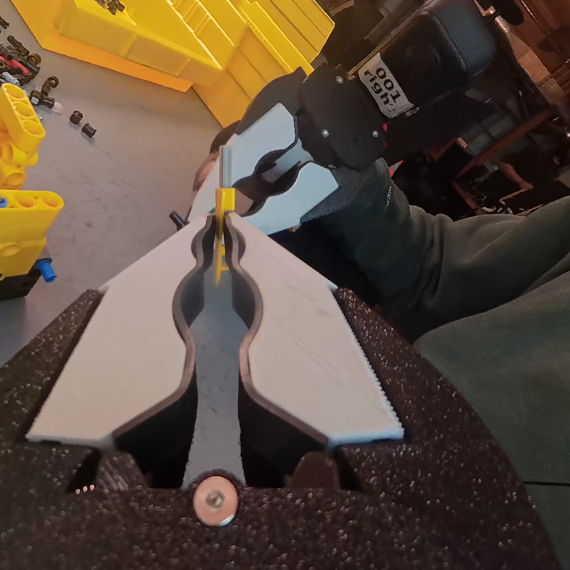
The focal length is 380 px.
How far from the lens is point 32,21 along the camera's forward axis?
0.865 feet

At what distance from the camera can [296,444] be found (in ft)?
0.235

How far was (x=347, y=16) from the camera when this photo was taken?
4637 mm

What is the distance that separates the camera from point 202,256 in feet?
0.362

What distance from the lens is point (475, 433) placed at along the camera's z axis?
0.073 meters

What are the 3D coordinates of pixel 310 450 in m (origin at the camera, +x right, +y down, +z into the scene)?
(0.004, 0.028, 0.070)

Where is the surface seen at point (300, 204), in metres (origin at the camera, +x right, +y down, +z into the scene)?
(0.008, -0.050, 0.237)

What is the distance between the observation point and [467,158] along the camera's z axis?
148.08 inches

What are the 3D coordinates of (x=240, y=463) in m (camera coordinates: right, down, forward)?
(-0.025, 0.092, 0.207)

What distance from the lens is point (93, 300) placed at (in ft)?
0.287

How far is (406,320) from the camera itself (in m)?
0.457

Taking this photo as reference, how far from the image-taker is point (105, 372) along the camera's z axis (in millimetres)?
72
